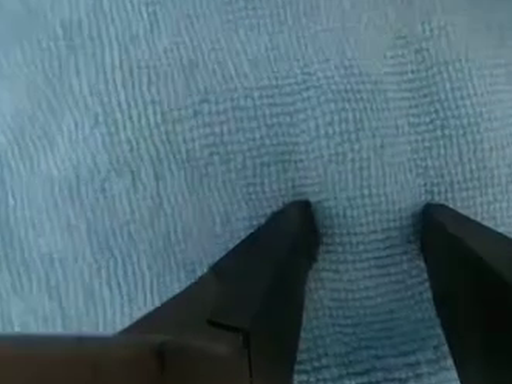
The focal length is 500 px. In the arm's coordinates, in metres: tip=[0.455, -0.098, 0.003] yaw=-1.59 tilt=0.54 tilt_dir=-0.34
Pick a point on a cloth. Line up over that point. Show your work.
Cloth: pixel (124, 62)
Spot straight below the gripper: (356, 231)
Error right in the image ≈ -0.052 m
Error up in the image ≈ 0.036 m
Image right, in the arm's axes = (cos(yaw), sin(yaw)) = (cos(-1.59), sin(-1.59)) = (-0.019, -1.000)
Image up, in the arm's axes = (-sin(yaw), cos(yaw)) = (1.000, -0.019)
Move = error right * image right + error up * image up = -0.052 * (-0.019, -1.000) + 0.036 * (1.000, -0.019) = (0.037, 0.051) m
New position = tip + move = (0.455, -0.098) + (0.037, 0.051) = (0.492, -0.047) m
Distance to move = sqrt(0.037^2 + 0.051^2) = 0.063 m
Lined up already (within 0.02 m)? 0.063 >= 0.02, so no
